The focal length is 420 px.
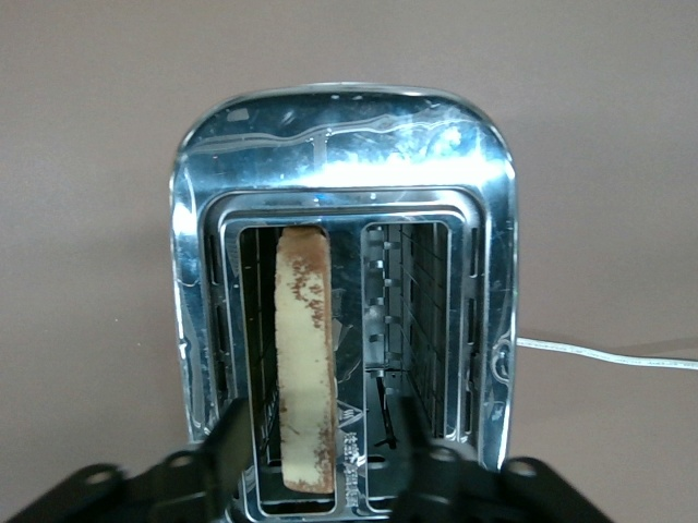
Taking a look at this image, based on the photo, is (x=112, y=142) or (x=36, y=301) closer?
(x=112, y=142)

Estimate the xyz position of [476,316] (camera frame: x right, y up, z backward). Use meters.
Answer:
(0.056, -0.024, -0.189)

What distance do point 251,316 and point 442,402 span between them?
0.100 metres

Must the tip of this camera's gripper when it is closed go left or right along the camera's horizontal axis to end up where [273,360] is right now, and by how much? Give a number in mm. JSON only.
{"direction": "left", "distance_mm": 27}

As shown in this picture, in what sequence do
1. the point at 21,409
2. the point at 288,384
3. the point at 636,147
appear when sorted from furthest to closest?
the point at 21,409, the point at 636,147, the point at 288,384

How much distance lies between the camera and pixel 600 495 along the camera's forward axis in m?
0.407

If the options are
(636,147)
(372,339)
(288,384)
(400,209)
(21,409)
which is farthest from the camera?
(21,409)

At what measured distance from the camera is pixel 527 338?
374 millimetres

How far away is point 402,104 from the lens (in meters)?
0.168

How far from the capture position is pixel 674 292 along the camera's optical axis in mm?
370

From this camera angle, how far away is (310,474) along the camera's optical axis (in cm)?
15.3

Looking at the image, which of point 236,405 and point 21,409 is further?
point 21,409

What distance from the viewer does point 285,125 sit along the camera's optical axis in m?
0.166

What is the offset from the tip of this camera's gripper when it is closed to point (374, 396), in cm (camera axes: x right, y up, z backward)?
(2.7, -3.5, -13.6)

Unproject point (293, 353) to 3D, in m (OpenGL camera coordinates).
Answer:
(-0.020, -0.031, -0.146)

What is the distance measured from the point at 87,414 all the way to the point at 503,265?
38.3cm

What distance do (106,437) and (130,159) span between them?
0.250 meters

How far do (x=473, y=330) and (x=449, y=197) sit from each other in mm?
62

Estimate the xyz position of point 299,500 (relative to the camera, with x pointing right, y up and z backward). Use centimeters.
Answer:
(-2.6, -11.7, -20.6)

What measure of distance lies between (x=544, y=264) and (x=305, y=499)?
27.1cm

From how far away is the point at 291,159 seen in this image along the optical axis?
0.549 feet

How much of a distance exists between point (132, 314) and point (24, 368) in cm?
11.0

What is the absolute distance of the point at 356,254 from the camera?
0.179m

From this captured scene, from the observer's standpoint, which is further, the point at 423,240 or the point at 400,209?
the point at 423,240

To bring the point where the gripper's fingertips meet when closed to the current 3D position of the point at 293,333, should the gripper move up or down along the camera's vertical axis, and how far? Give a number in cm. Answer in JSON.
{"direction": "up", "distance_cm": 3.5}

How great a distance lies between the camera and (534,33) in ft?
1.071

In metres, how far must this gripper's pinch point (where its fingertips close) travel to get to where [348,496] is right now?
0.068
